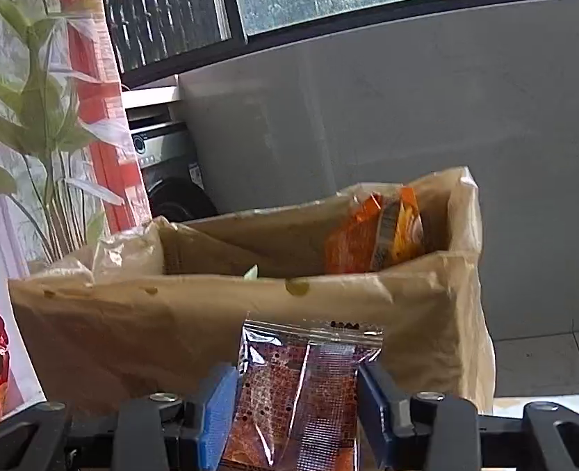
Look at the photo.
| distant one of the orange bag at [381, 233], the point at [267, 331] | The orange bag at [381, 233]. |
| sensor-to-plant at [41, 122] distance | 0.7 m. |
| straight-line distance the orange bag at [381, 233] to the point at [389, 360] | 0.1 m. |
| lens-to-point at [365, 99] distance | 1.4 m. |
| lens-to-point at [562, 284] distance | 1.4 m. |
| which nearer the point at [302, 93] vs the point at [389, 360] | The point at [389, 360]. |
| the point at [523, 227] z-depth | 1.4 m. |
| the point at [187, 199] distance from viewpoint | 1.4 m. |
